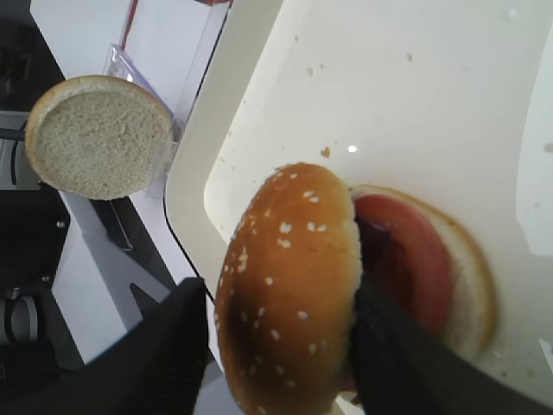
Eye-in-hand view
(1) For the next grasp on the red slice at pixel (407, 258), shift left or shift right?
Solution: The red slice at pixel (407, 258)? right.
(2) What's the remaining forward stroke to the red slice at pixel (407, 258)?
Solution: It's 2.7 centimeters.
